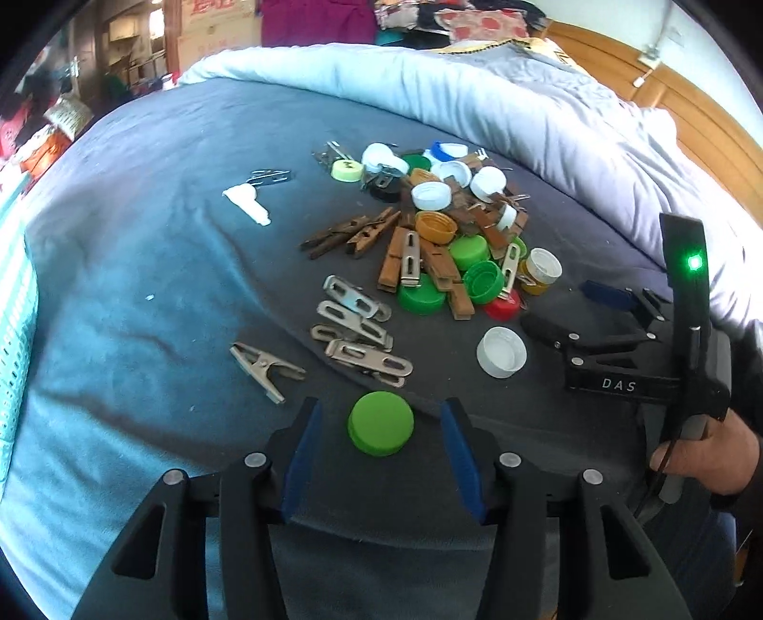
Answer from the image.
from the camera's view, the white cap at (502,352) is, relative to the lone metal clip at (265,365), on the right.
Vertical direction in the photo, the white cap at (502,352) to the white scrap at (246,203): up.
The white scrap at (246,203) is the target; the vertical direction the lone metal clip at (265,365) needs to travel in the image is up.
